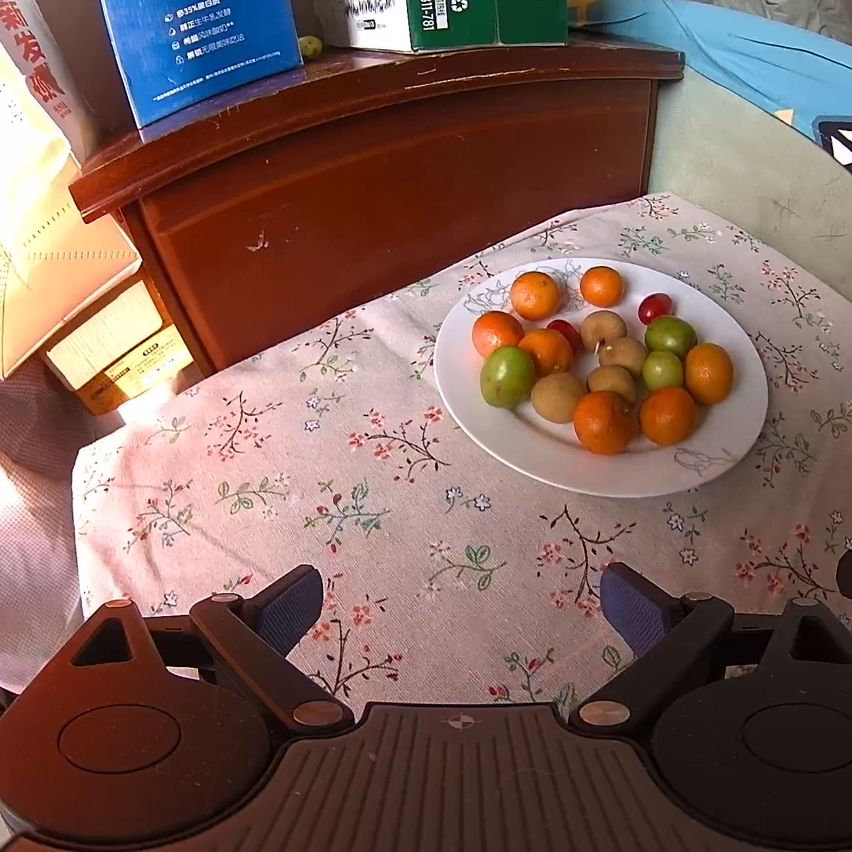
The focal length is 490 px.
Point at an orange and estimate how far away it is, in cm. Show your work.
Position in the image: (667, 409)
Endpoints: (663, 387), (672, 444)
Apparent size = √((672 − 663)² + (444 − 387)²) = 58 px
Physical size ≈ 2.9 cm
Distance from the camera = focal length × physical size / apparent size = 490 × 2.9 / 58 = 24.5 cm
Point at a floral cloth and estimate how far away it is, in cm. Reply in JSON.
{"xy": [325, 453], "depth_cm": 26.3}
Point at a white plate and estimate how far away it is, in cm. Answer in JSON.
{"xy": [536, 447], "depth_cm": 24.4}
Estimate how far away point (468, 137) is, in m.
0.297
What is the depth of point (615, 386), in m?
0.245
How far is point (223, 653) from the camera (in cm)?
7.1
